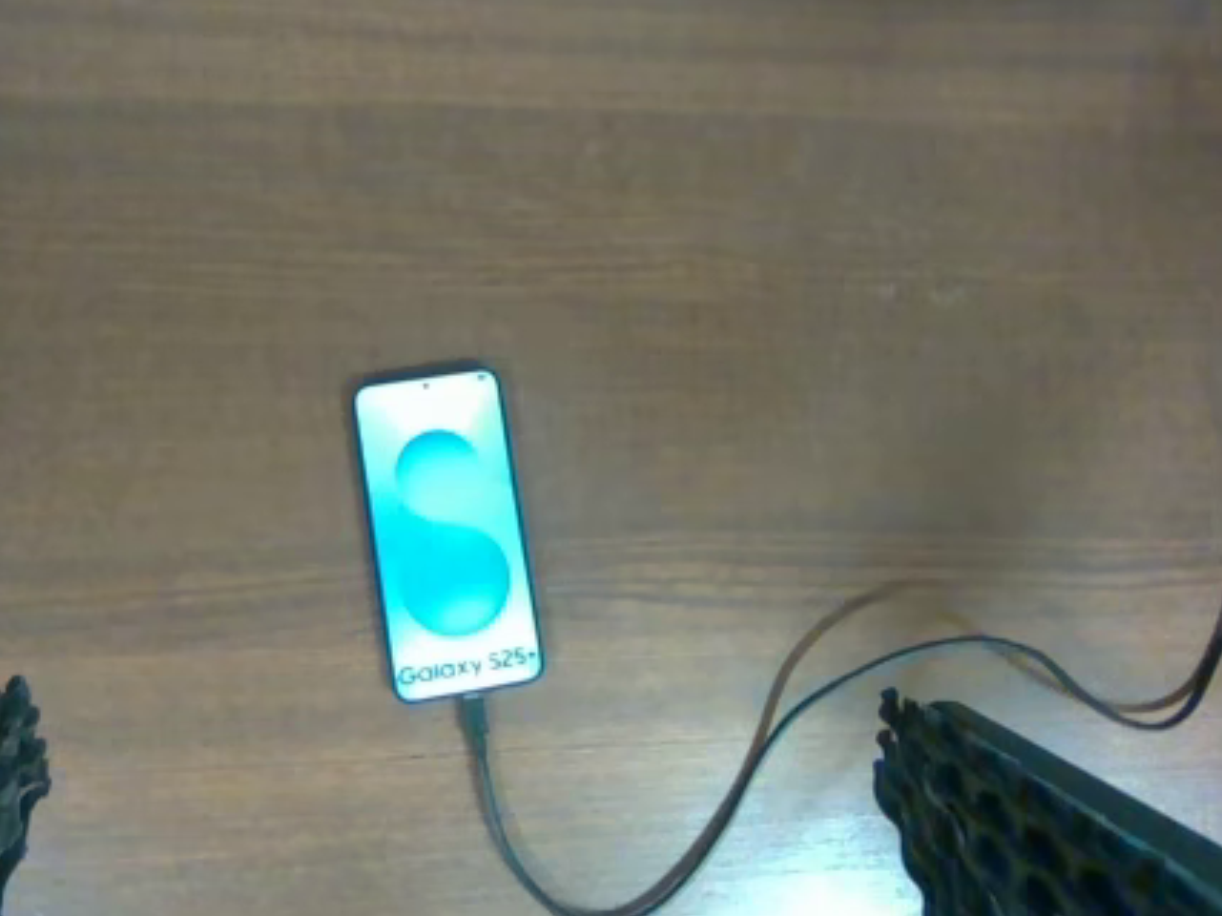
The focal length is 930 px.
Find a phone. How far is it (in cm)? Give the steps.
Position in the image: (456, 585)
Edge pixels: (419, 372), (471, 691)
Size in pixels = √((471 - 419)² + (691 - 372)²) = 323 px
Actual size ≈ 16.0 cm
Distance from the camera = focal length × actual size / size in pixels = 930 × 16.0 / 323 = 46.1 cm
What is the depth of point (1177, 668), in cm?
51.7
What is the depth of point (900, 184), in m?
0.53
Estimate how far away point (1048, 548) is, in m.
0.51
